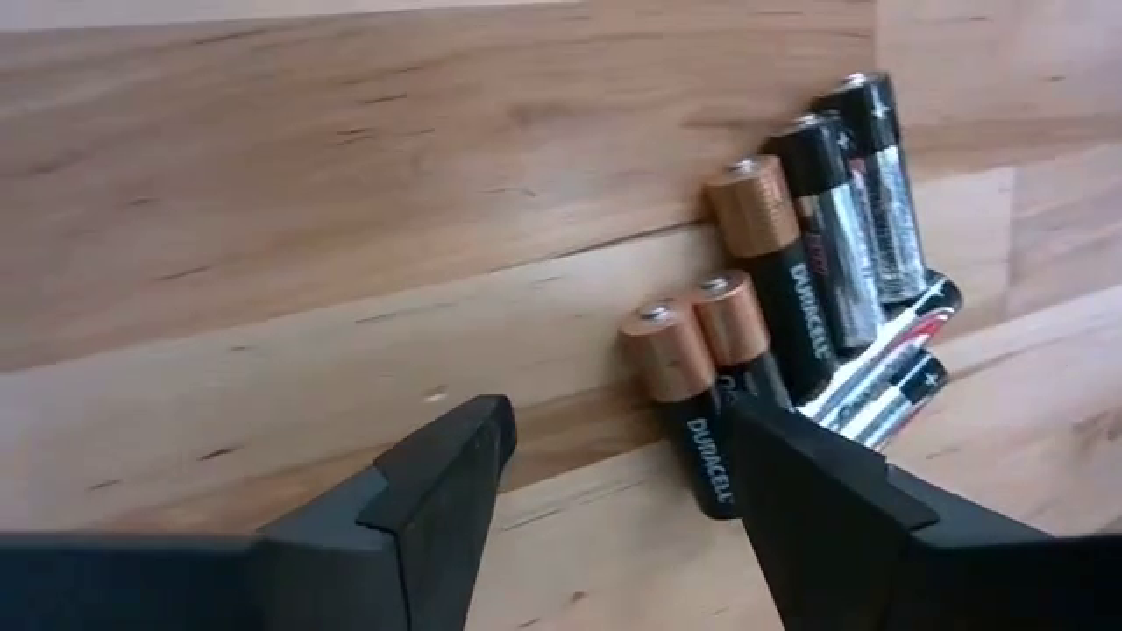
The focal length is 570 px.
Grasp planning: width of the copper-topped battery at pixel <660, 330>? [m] About 0.012 meters.
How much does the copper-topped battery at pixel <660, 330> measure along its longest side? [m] Estimated 0.018 meters.
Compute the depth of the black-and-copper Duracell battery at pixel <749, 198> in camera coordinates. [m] 0.096 meters, roughly.
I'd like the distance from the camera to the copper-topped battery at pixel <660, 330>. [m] Maybe 0.094 meters.
